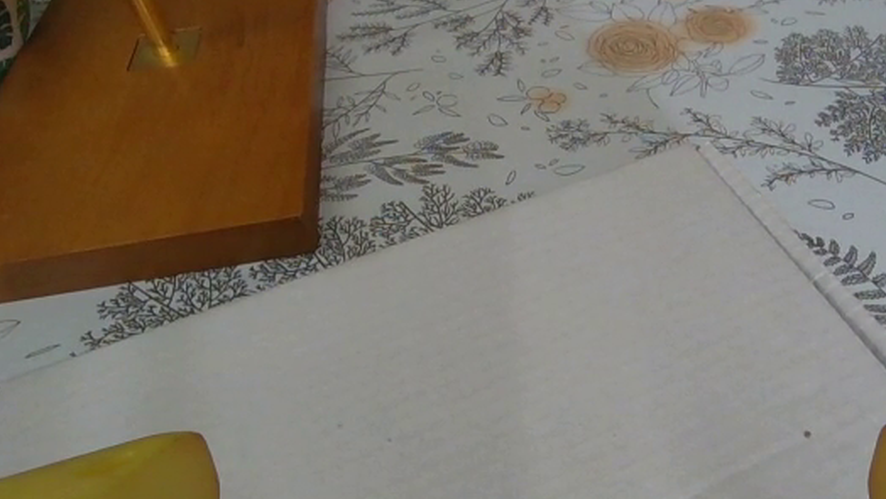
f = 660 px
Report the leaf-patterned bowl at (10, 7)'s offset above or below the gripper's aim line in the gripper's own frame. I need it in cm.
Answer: 3.6 up
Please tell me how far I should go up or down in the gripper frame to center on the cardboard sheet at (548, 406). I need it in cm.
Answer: 2.9 down
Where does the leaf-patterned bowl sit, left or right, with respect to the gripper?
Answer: left
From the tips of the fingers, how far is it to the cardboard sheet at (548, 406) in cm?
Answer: 5.3
